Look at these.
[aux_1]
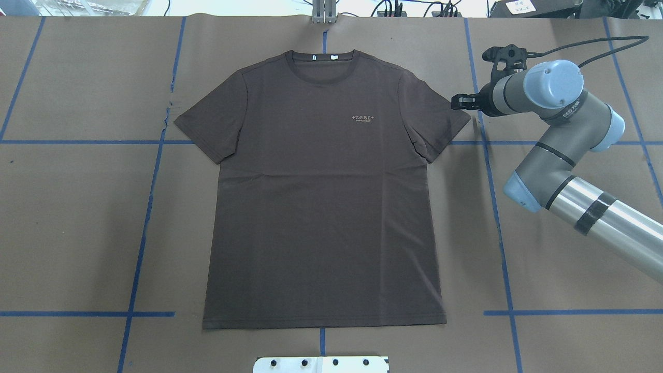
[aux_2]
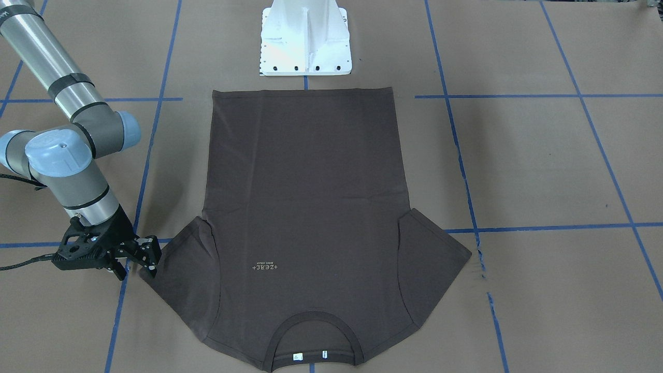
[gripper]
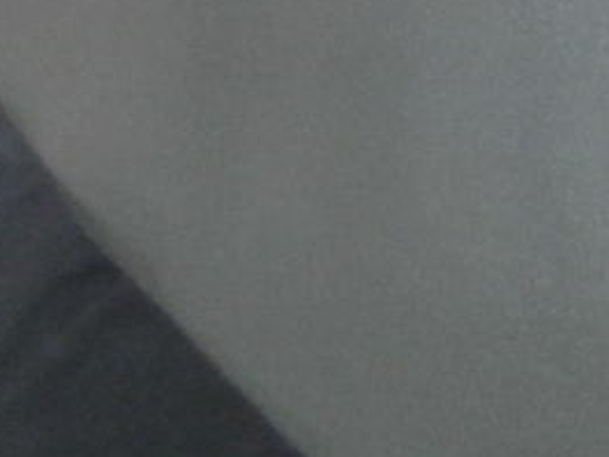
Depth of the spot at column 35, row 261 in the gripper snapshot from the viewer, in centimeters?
23.3
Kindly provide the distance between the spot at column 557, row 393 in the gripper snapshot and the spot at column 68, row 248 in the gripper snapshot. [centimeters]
10.5
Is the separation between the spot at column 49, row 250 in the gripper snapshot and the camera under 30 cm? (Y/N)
Y
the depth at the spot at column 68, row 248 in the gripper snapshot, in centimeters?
23.3
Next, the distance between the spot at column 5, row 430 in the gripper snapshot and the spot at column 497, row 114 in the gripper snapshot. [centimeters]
11.7
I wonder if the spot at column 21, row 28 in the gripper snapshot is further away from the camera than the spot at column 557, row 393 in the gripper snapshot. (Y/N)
Y
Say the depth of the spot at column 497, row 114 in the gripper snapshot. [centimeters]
22.3
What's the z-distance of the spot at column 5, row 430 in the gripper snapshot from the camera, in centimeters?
22.1
